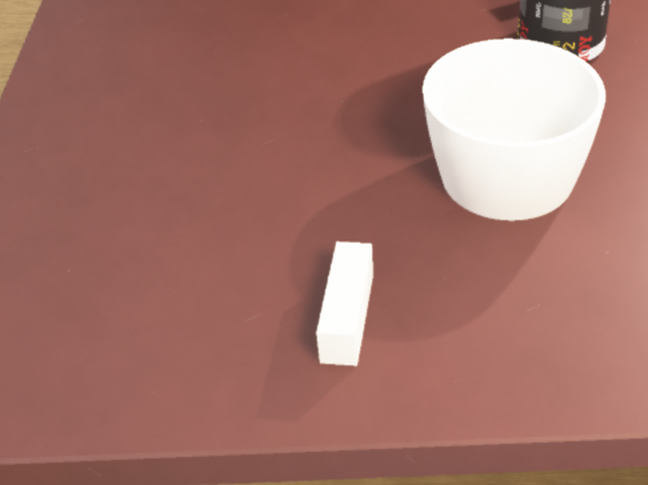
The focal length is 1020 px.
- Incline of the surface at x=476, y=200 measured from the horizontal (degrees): 77
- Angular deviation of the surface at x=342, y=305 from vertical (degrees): 90
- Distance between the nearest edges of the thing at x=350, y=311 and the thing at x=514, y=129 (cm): 7
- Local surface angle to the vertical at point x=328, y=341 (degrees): 0
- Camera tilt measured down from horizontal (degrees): 44
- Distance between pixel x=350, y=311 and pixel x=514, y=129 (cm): 21
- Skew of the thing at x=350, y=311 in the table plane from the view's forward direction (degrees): 13
